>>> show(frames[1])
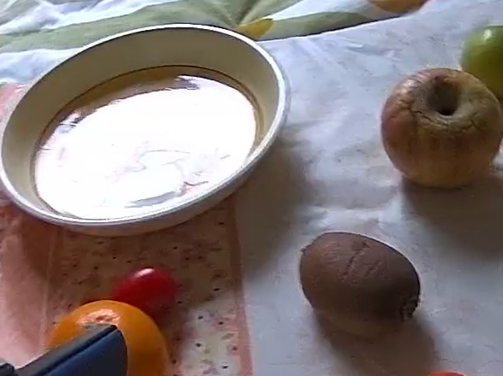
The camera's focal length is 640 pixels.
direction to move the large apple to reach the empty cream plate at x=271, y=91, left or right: left
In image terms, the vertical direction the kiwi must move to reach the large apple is up.
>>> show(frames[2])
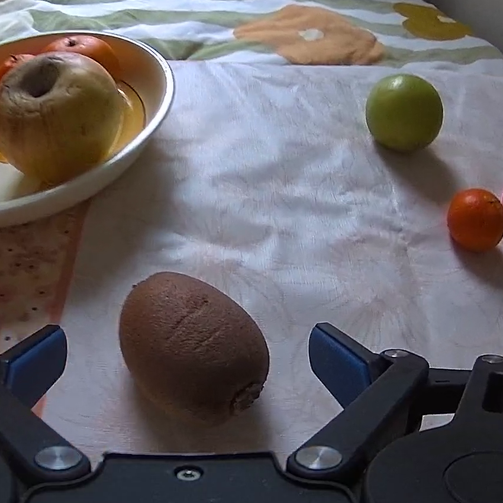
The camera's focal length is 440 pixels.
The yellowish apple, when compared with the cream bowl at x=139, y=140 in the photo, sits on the left.
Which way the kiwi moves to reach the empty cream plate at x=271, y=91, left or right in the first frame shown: left.
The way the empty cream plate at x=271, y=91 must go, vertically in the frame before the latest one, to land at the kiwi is down.
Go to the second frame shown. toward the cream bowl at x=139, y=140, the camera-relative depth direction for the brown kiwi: farther
